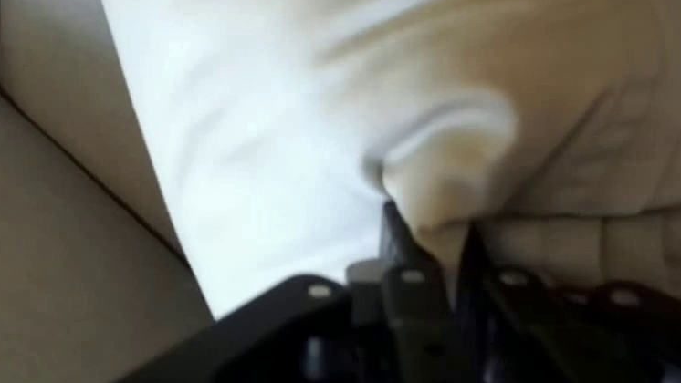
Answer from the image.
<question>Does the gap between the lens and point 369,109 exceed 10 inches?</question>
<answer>no</answer>
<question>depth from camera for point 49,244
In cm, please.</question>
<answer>The camera is 41.9 centimetres from point 49,244.</answer>
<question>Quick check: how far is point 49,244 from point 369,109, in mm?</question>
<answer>Straight line: 329 millimetres.</answer>
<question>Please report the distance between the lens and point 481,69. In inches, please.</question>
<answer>5.7 inches, roughly.</answer>
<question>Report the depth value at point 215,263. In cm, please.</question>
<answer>Depth: 20.2 centimetres.</answer>
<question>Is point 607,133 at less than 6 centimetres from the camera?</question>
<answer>no</answer>
